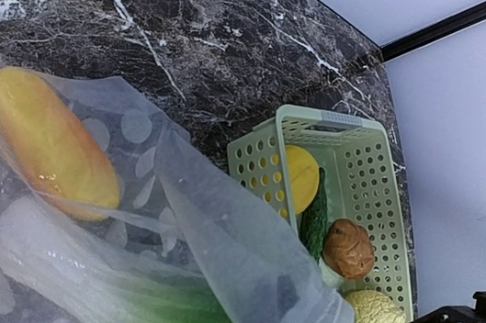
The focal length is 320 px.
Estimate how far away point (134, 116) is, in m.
0.240
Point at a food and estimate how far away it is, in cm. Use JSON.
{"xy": [46, 143], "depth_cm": 16.0}
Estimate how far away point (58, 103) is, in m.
0.179
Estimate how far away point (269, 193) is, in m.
0.254
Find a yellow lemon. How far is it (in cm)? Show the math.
Pixel: (303, 166)
Opposite edges: (300, 148), (308, 205)
Size in the image = √((308 - 300)² + (205 - 148)²) = 58 px
Actual size ≈ 5.6 cm
Depth = focal length · actual size / size in the image = 320 · 5.6 / 58 = 30.9 cm
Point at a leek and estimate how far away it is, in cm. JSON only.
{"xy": [58, 266], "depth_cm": 14.5}
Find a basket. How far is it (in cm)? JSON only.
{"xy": [350, 147], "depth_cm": 42.4}
